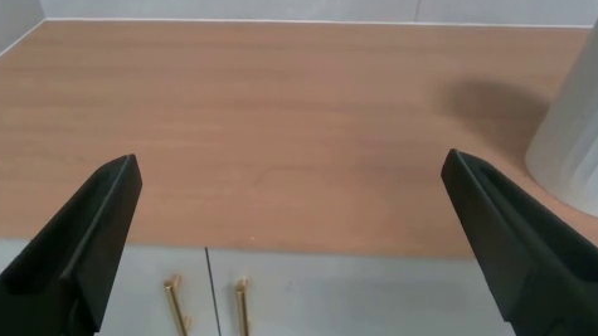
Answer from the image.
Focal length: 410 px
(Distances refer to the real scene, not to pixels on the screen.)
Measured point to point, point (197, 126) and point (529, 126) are 47 centimeters apart.
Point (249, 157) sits 51 centimeters from the camera.
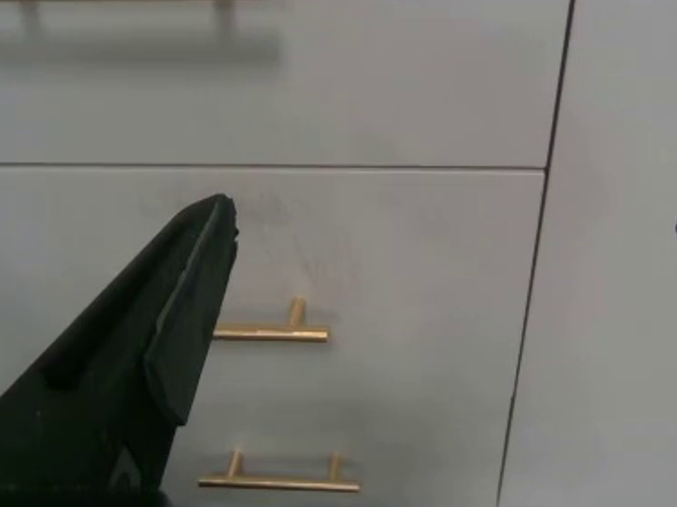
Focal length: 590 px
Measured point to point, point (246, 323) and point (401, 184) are 17 centimeters apart.
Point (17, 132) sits 34 centimeters from the camera.
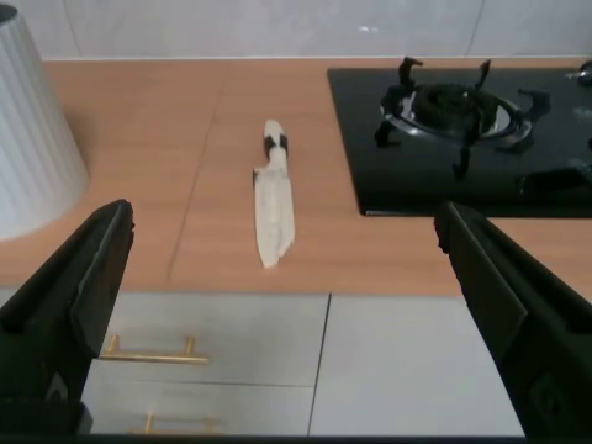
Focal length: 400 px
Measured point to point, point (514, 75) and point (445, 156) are 34 centimeters apart.
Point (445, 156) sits 57 centimeters from the camera.
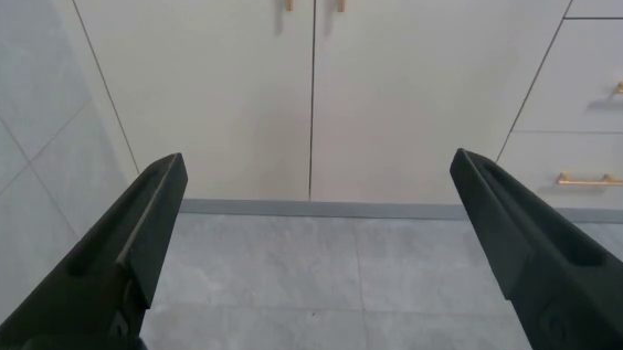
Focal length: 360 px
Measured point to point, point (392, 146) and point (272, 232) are 41 centimeters apart.
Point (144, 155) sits 82 centimeters from the camera.
